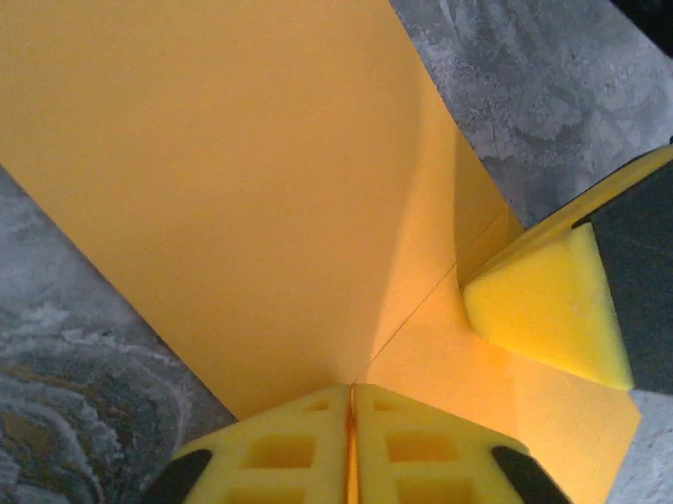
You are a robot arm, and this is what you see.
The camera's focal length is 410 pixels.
sensor-to-pixel (280, 416) distance:
75 mm.
pixel (473, 286) or pixel (155, 263) in front:
Pixel (155, 263).
less depth (pixel (411, 67) vs pixel (145, 87)):
Pixel (145, 87).
